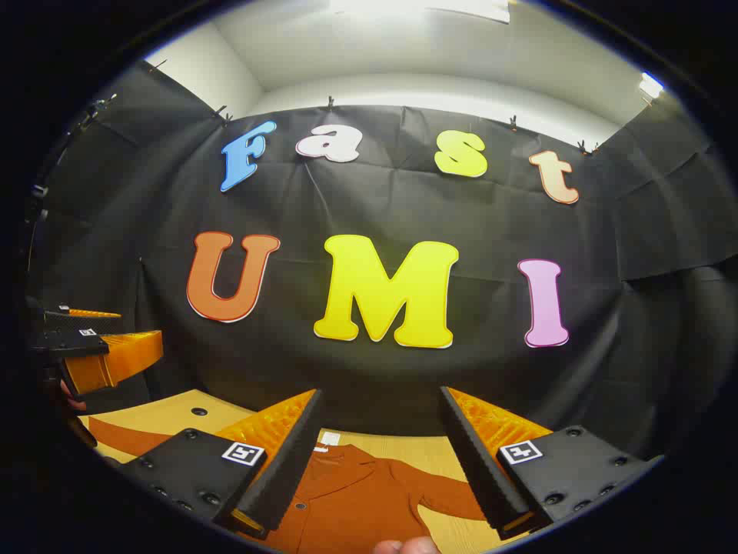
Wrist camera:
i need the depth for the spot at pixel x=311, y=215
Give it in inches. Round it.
28

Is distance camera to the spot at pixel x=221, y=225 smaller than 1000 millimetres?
yes

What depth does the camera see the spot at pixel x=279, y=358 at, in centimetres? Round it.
61

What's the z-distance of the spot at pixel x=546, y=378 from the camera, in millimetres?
546

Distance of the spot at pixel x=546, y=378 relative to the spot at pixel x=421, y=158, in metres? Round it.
0.90

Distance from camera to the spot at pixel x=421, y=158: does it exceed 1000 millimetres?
no

